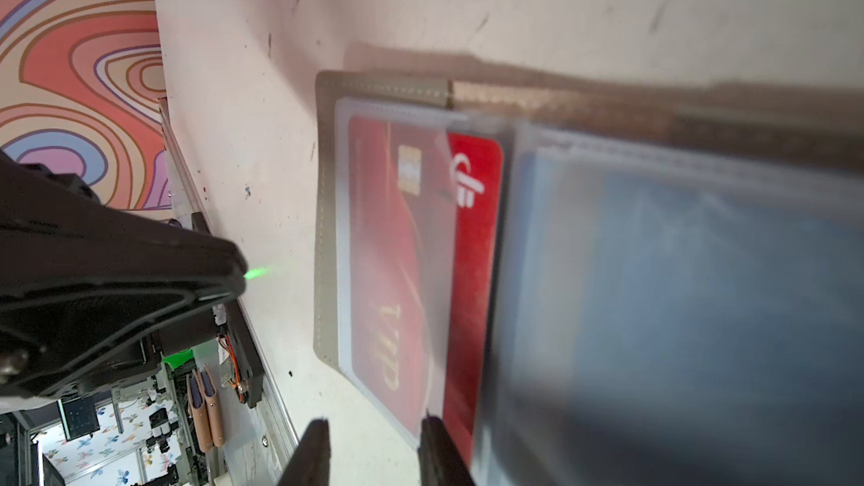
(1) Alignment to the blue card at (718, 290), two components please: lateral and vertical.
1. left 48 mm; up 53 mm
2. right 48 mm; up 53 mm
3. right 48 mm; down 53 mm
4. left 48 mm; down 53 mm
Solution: 2
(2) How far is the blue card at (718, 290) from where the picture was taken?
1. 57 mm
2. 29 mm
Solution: 1
